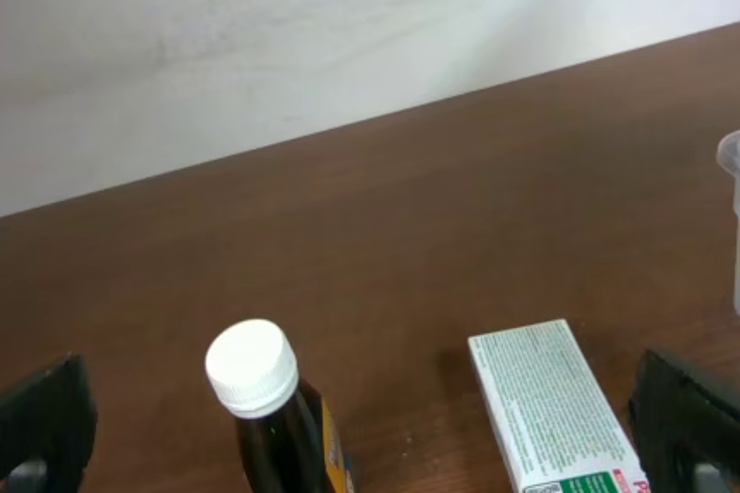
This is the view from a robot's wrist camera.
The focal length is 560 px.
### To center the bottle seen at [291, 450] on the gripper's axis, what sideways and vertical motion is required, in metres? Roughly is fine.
0.02 metres to the left / 0.09 metres down.

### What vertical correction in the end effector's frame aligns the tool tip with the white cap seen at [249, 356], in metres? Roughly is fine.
0.05 metres down.

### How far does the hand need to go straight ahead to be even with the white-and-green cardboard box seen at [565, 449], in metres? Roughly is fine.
Approximately 0.09 metres.

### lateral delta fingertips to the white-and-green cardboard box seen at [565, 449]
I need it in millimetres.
83 millimetres to the right.

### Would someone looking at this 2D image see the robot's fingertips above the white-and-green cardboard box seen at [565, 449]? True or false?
True.

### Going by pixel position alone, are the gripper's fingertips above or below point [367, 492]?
Above.

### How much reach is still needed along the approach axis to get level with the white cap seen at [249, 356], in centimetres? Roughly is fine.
Approximately 6 centimetres.

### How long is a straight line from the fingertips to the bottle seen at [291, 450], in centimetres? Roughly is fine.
Approximately 11 centimetres.

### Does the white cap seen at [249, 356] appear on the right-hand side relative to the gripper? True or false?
False.

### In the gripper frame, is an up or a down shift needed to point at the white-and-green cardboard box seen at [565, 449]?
Down.

